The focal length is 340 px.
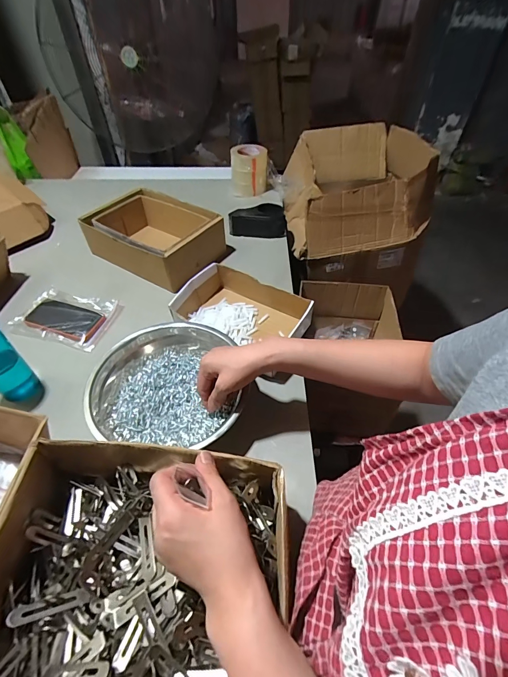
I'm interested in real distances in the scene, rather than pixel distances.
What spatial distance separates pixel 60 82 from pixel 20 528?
6.525 ft

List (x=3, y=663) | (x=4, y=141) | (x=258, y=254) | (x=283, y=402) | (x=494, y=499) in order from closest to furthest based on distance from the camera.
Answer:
(x=494, y=499) → (x=3, y=663) → (x=283, y=402) → (x=258, y=254) → (x=4, y=141)

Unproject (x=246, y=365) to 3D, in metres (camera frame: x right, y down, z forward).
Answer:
(-0.010, 0.036, 0.452)

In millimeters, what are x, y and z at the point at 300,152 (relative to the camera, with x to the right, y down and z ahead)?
(136, -543, 978)

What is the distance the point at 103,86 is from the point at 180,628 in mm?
2337

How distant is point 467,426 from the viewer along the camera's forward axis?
7.93 inches

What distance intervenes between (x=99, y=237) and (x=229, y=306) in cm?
35.0

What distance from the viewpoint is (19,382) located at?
589mm

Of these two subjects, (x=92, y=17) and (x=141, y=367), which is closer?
(x=141, y=367)

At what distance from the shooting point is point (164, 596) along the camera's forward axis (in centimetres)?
35.3

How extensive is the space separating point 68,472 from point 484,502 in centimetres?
48.5

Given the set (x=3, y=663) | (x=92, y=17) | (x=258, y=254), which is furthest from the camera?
(x=92, y=17)

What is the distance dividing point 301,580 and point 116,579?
21.2cm

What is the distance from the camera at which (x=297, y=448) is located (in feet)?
1.71

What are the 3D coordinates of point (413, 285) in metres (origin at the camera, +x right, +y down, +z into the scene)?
(0.852, -0.285, 1.791)

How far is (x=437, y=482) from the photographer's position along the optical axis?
0.19 m

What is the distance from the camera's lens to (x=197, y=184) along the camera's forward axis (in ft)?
3.71

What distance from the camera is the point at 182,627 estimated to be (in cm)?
32.8

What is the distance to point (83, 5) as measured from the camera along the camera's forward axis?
59.19 inches

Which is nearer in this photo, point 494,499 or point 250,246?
point 494,499

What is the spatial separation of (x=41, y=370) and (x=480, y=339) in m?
0.68

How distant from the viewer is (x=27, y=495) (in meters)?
0.39

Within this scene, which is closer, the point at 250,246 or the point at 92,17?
the point at 250,246
